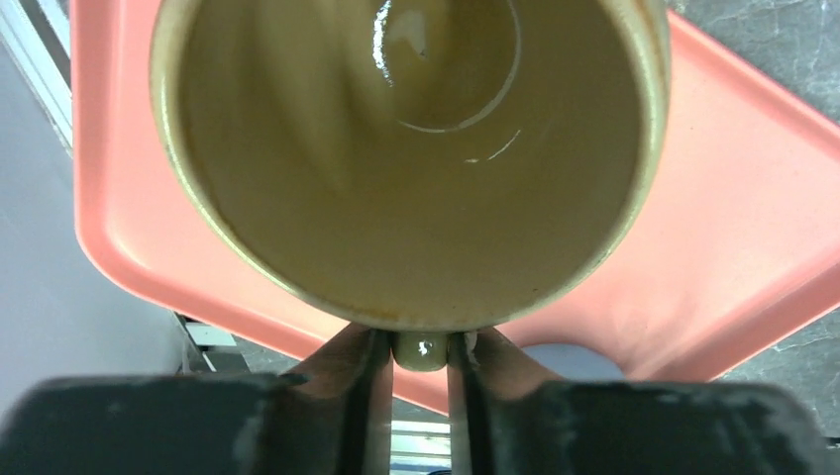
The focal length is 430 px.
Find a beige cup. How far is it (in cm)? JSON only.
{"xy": [476, 212], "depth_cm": 10.6}
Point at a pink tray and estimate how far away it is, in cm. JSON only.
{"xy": [718, 277], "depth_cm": 19.1}
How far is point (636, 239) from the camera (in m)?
0.183
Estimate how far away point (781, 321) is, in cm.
19.2
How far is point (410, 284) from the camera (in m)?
0.095
